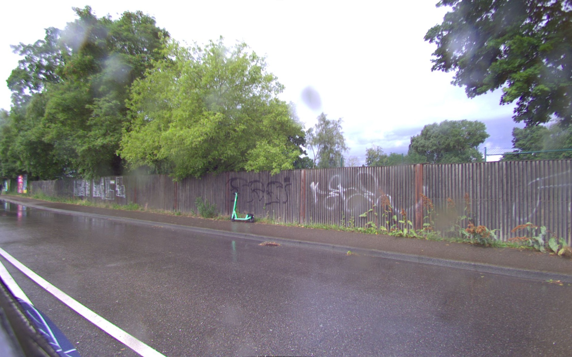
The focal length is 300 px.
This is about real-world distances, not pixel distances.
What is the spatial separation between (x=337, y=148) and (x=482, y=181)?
2739 inches

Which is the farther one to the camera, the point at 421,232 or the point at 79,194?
the point at 79,194

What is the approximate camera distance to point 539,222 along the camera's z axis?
276 inches

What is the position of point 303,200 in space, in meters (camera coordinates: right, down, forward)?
(0.81, 0.83, 10.88)

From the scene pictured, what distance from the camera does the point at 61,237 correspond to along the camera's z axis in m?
9.04

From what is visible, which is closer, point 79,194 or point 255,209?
point 255,209

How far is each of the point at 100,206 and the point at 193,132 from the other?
13.4 metres

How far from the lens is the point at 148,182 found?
17.2 metres

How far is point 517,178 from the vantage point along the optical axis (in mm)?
7347

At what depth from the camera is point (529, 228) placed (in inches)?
274

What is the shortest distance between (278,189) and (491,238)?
6898mm

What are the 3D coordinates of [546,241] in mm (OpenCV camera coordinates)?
(5732, 1347, 6435)

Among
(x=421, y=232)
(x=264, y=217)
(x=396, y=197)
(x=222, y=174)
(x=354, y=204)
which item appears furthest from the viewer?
(x=222, y=174)

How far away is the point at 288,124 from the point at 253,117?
2.13 metres

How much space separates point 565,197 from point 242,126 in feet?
34.0

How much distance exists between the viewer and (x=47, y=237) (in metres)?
9.06

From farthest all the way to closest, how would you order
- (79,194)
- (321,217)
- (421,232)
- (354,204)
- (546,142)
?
(546,142), (79,194), (321,217), (354,204), (421,232)

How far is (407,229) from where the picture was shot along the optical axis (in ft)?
27.5

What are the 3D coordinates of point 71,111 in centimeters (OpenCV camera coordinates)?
(-1180, -358, 1665)

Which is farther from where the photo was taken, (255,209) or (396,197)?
(255,209)

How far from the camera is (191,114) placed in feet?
37.3

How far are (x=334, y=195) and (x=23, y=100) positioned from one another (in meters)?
27.0

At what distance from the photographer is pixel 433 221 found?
8.27 m
